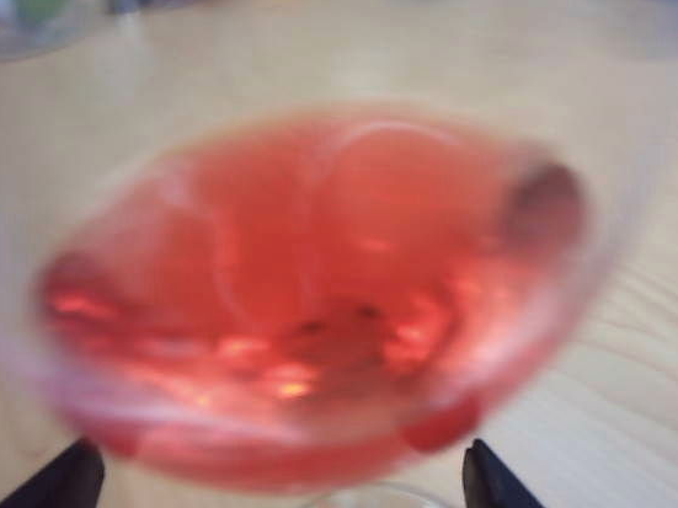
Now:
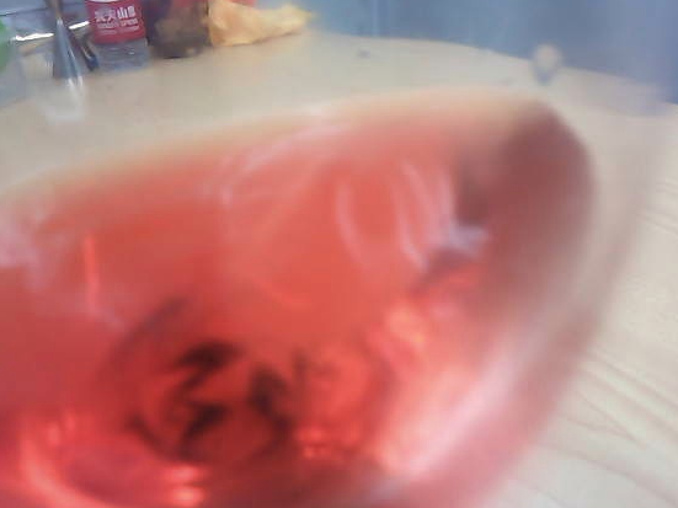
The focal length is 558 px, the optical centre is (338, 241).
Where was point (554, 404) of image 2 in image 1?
[588, 308]
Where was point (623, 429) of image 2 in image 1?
[648, 329]
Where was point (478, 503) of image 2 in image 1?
[519, 384]
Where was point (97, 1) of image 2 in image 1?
out of view
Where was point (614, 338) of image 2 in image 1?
[647, 253]
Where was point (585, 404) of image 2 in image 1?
[616, 308]
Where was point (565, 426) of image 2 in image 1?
[597, 326]
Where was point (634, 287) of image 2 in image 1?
[670, 207]
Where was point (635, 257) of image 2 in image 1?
[674, 179]
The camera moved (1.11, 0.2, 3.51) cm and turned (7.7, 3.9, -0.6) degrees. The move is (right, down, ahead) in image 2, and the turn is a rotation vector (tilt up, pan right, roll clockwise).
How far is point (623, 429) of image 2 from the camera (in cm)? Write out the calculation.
Match in image 1: (648, 329)
Lens distortion: small
Corrected for the turn = (648, 329) rotated by (-7.7, -3.9, 0.6) degrees = (607, 407)
Disparity in y = 407 - 429 = -22 px
Pixels from centre = 407 - 241 = 166 px
Depth = (focal length · move down - pixels from centre · move ahead) / disparity = (558 · 0.2 - 166 · 3.51) / (-22) = (111.6 - 582.66) / (-22) = -471.06 / (-22) = 21.4 cm
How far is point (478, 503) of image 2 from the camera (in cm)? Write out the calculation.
Match in image 1: (519, 384)
Lens distortion: small
Corrected for the turn = (519, 384) rotated by (-7.7, -3.9, 0.6) degrees = (483, 465)
Disparity in y = 465 - 503 = -38 px
Pixels from centre = 465 - 241 = 224 px
Depth = (focal length · move down - pixels from centre · move ahead) / disparity = (558 · 0.2 - 224 · 3.51) / (-38) = (111.6 - 786.24) / (-38) = -674.64 / (-38) = 17.8 cm
